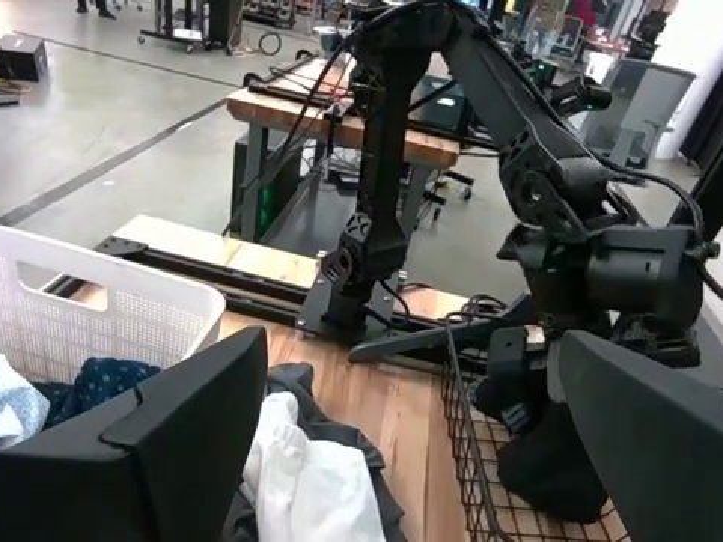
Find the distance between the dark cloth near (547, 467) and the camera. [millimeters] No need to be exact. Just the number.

480

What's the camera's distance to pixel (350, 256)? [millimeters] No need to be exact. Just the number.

635

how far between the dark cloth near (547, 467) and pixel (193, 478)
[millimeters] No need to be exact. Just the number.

488

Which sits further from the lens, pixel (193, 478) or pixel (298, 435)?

pixel (298, 435)

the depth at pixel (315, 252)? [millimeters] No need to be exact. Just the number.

2204

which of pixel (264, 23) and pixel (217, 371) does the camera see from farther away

pixel (264, 23)

